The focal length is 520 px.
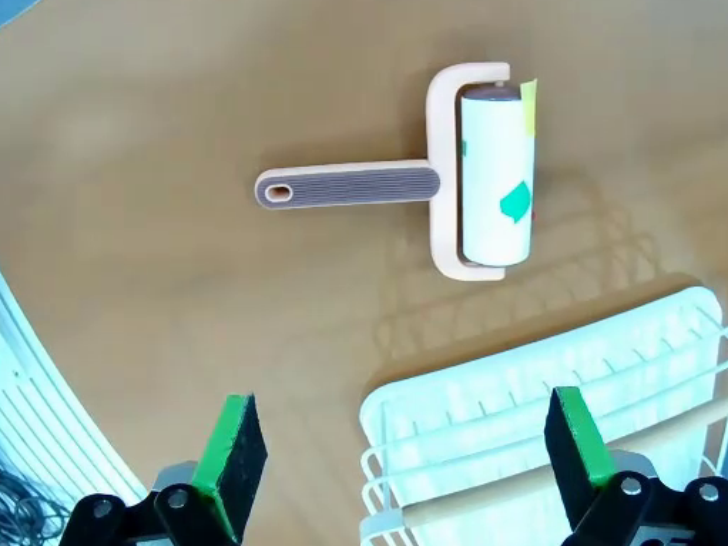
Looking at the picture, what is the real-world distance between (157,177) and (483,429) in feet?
1.05

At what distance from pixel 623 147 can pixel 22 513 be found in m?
0.87

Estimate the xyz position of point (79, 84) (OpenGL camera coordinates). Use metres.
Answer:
(-0.189, 0.121, -0.288)

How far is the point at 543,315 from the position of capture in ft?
1.22

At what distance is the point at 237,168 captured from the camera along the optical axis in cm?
31.8

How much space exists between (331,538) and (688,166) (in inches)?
18.51

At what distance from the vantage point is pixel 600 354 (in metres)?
0.39

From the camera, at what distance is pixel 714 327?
1.213 feet

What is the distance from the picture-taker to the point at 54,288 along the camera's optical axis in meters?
0.35

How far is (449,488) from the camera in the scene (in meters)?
0.44

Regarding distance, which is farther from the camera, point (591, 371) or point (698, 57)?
point (591, 371)

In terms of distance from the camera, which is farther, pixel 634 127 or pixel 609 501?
pixel 634 127

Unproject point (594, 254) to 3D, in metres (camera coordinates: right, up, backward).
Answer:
(0.167, 0.013, -0.349)

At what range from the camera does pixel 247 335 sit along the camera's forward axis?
1.220ft

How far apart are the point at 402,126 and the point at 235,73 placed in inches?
4.25

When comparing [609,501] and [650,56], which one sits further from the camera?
[650,56]

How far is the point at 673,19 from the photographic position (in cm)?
27.4

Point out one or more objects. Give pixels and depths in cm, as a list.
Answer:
- roller [469,170]: 28.8 cm
